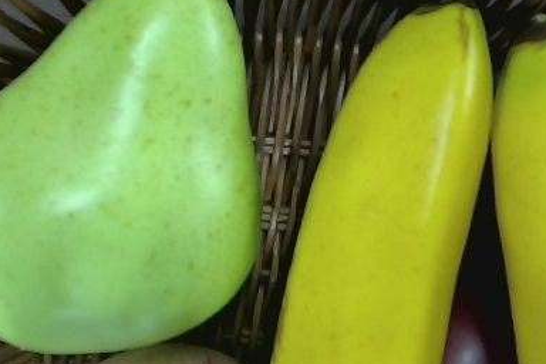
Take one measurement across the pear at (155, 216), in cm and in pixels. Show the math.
Physical size ≈ 6.8 cm
Opposite edges: (19, 75), (233, 296)
Apparent size = sqrt((233 - 19)^2 + (296 - 75)^2) = 308 px
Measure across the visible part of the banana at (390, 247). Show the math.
Physical size ≈ 3.4 cm
Opposite edges: (299, 235), (460, 257)
Apparent size = sqrt((460 - 299)^2 + (257 - 235)^2) = 162 px
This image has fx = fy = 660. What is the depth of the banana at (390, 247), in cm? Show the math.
Distance = focal length * physical size / apparent size = 660 * 3.4 / 162 = 13.9 cm
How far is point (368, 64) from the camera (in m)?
0.15
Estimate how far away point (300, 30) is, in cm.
18.0
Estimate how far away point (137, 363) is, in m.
0.16
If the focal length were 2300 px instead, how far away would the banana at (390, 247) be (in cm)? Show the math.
Distance = focal length * physical size / apparent size = 2300 * 3.4 / 162 = 48.3 cm
